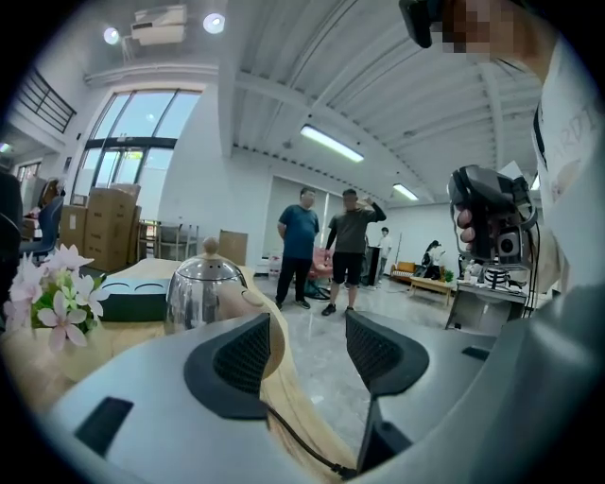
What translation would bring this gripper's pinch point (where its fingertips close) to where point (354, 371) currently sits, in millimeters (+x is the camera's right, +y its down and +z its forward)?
(397, 1012, 789)

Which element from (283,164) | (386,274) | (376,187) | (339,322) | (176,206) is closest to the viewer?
(339,322)

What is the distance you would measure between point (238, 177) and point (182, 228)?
5.413 ft

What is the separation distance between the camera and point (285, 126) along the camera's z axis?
82.85 inches

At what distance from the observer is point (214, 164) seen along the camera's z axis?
2666 mm

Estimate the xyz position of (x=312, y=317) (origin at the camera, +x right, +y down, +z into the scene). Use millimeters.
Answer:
(93, 1006, 1791)

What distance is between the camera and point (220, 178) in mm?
2788

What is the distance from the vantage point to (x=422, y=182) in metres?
2.976

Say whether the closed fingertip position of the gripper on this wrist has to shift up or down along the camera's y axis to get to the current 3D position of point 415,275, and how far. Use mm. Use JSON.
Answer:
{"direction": "down", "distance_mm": 911}

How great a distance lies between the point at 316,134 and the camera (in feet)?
6.019

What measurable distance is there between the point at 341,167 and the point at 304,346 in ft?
12.184

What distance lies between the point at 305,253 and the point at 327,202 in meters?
2.761

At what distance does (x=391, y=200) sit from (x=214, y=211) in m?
5.706

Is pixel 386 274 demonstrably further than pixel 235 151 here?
Yes

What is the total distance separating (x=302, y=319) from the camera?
5.663 feet

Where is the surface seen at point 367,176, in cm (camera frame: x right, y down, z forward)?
(166.5, -178.7, 349.0)

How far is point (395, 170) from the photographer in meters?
2.636

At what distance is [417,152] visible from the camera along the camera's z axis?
6.661 ft

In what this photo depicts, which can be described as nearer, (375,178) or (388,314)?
(388,314)

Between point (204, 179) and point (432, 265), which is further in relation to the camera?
point (432, 265)

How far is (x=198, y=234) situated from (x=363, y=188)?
4.813 meters

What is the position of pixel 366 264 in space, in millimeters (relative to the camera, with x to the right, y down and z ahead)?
(1576, 569, 3524)

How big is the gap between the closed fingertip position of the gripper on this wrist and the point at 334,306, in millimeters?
2119

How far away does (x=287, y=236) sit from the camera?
195.4 centimetres

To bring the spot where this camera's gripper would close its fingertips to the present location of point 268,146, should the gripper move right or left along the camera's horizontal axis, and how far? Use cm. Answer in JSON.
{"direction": "left", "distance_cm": 80.8}

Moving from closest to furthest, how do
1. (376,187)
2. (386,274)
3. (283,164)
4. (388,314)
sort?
(388,314) → (283,164) → (376,187) → (386,274)

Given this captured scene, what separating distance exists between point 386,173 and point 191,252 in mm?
4854
